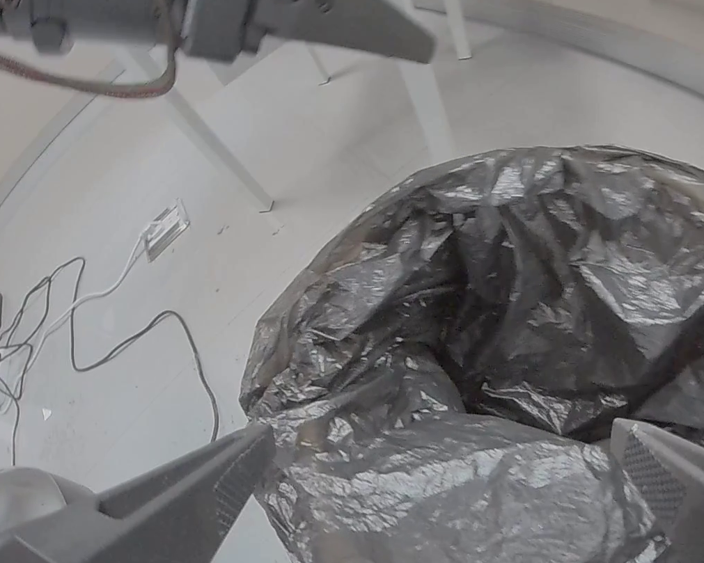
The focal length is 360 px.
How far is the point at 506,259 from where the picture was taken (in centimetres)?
15.7

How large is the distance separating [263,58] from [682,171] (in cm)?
119.6

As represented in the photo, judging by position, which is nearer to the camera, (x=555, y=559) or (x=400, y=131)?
(x=555, y=559)

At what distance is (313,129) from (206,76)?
764 millimetres

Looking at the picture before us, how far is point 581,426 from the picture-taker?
0.17 m

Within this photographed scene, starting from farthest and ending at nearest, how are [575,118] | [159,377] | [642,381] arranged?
[159,377]
[575,118]
[642,381]

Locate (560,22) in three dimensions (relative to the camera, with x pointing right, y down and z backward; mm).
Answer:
(378, -501, -508)

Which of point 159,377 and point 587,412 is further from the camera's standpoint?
point 159,377

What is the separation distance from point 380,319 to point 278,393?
56 millimetres

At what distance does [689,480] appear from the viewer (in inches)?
1.83

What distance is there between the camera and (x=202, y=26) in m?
0.09

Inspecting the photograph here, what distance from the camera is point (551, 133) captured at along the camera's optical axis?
0.46 meters

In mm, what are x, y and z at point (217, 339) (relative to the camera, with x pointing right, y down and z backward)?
(-203, 88, -543)

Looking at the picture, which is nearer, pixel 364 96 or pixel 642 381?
pixel 642 381

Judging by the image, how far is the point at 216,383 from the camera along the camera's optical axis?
509 millimetres

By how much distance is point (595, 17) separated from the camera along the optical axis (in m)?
0.40

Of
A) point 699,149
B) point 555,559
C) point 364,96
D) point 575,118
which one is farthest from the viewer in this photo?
point 364,96

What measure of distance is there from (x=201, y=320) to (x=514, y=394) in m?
0.50

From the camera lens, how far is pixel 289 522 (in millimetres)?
128

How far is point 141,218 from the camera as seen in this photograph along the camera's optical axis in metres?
0.82

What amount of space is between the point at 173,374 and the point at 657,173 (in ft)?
2.07

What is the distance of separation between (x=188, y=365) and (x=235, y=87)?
81.3 centimetres

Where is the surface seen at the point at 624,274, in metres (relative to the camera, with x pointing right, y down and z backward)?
(0.117, -0.001, -0.128)
